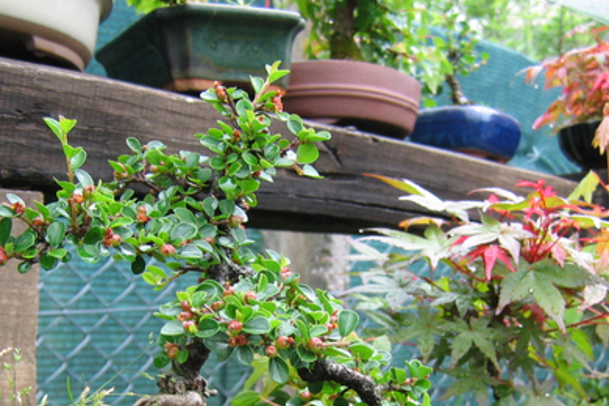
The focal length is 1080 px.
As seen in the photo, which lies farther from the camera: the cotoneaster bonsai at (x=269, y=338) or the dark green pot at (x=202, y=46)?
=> the dark green pot
